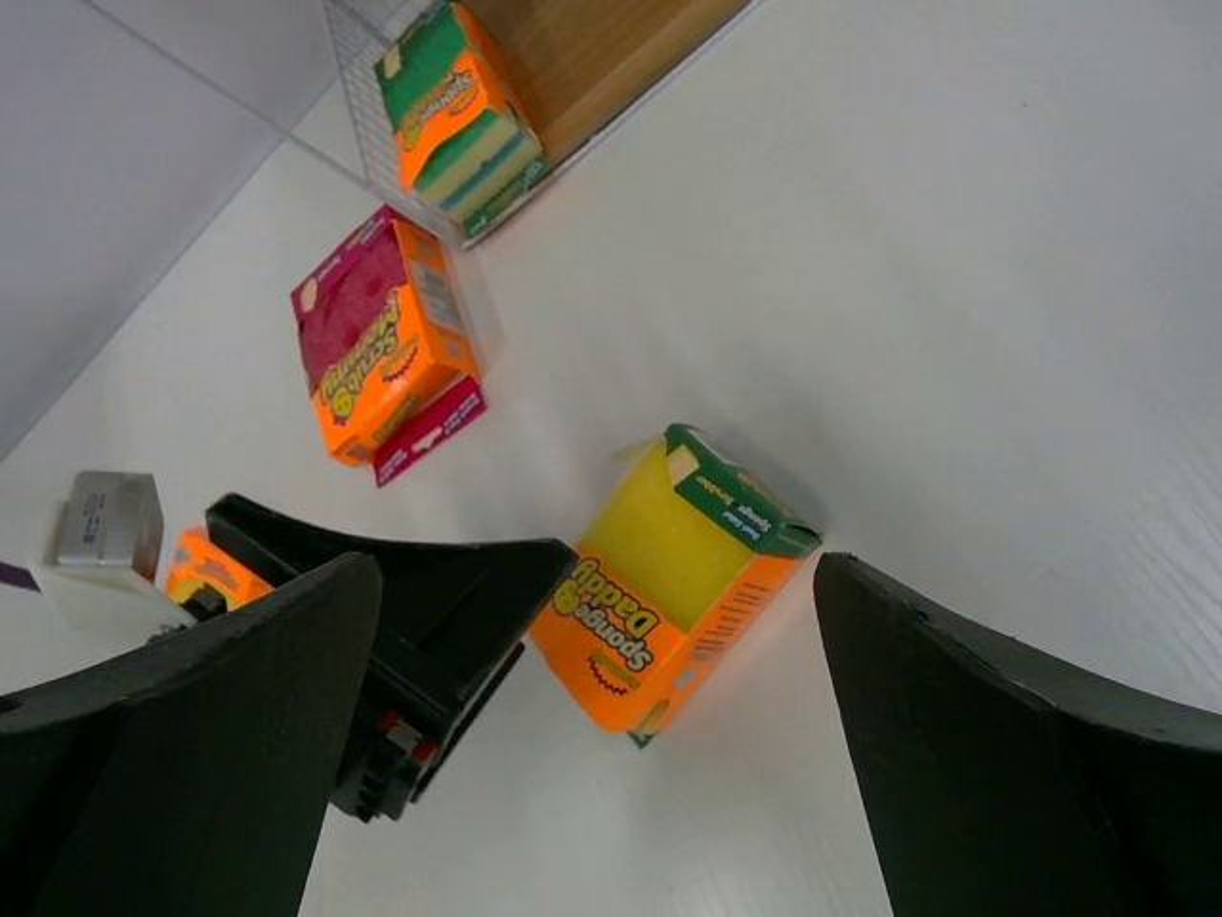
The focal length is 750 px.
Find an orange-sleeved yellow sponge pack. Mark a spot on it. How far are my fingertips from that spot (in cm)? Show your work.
Where the fingertips would meet: pixel (592, 566), depth ≈ 14.9 cm
Orange-sleeved yellow sponge pack: pixel (694, 545), depth ≈ 30.6 cm
Ahead = object depth - fingertip depth = 30.6 - 14.9 = 15.7 cm
Right of the fingertips ≈ 3.8 cm
Down from the fingertips ≈ 1.3 cm
Distance = √(ahead² + right² + down²) = √(15.7² + 3.8² + 1.3²) = 16.2 cm
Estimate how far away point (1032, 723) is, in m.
0.07
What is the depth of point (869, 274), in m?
0.34
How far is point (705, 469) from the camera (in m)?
0.31
